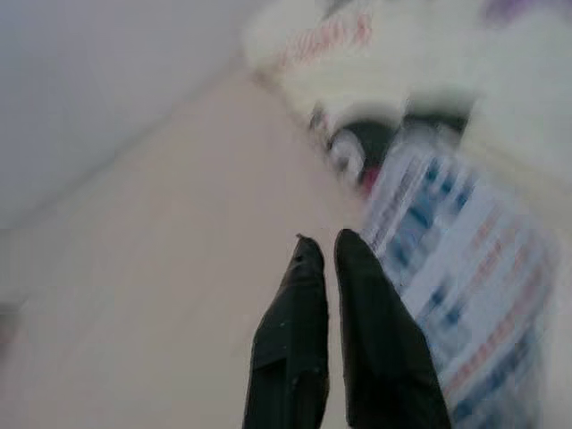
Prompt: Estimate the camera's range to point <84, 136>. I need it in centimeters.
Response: 79.1 centimeters

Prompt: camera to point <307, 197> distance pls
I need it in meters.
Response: 0.432 meters

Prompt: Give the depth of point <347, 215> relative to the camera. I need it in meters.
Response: 0.385 meters

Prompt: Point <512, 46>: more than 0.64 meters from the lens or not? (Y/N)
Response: N

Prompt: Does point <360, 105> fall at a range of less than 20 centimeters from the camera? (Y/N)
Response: N

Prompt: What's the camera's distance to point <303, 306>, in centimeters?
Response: 7.2 centimeters

